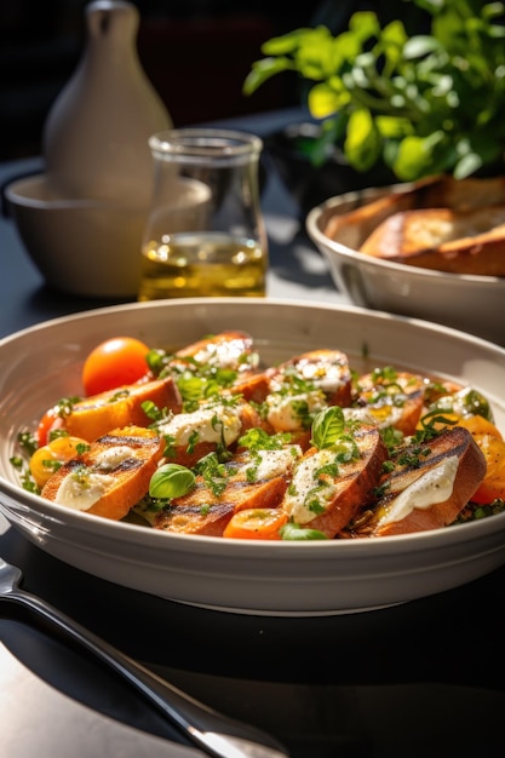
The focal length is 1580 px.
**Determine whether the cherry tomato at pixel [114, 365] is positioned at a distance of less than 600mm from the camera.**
No.

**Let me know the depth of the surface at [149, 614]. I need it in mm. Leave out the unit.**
688

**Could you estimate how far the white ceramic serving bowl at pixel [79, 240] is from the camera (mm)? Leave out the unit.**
1041

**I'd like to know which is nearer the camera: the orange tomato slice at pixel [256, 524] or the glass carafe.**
orange tomato slice

